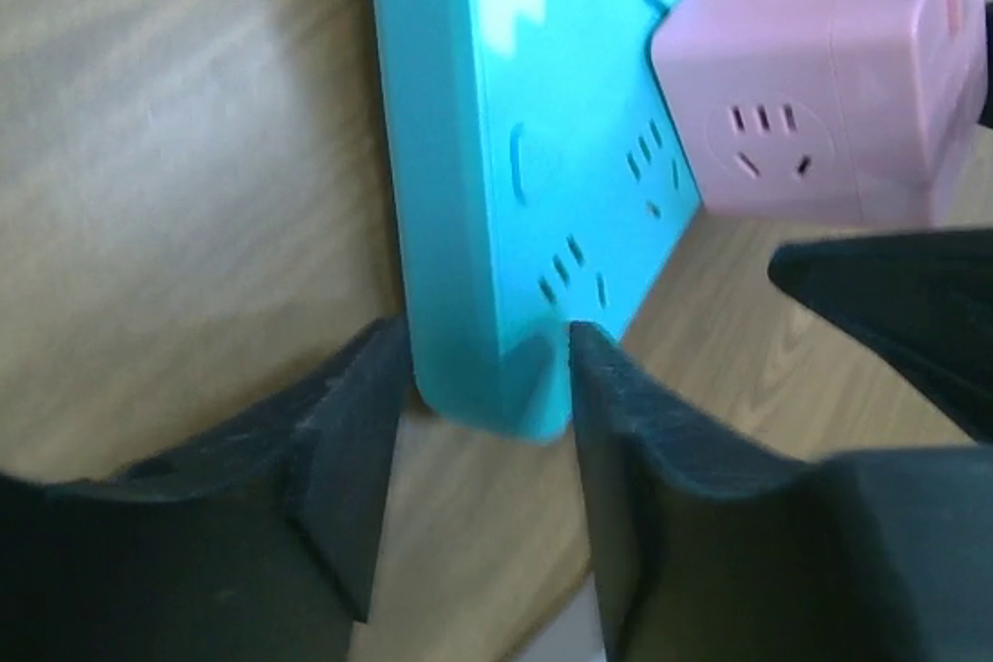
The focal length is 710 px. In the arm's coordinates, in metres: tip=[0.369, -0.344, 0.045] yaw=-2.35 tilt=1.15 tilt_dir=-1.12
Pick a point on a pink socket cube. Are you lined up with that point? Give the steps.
Pink socket cube: at (820, 58)
Going straight down, the gripper lands at: (485, 331)
Gap right in the image ≈ 0.049 m
Gap up in the image ≈ 0.056 m
Image right, in the arm's axes = (cos(yaw), sin(yaw)) = (cos(-2.35), sin(-2.35)) = (-0.703, -0.711)
Image up, in the arm's axes = (-sin(yaw), cos(yaw)) = (0.711, -0.703)
Move = gap right × image right + gap up × image up = 0.049 × (-0.703, -0.711) + 0.056 × (0.711, -0.703) = (0.005, -0.074) m
Goal = tip + move = (0.369, -0.344) + (0.005, -0.074) = (0.374, -0.418) m
Distance to move = √(0.005² + (-0.074)²) = 0.074 m
Lined up (within 0.02 m)? 0.074 ≥ 0.02, so no
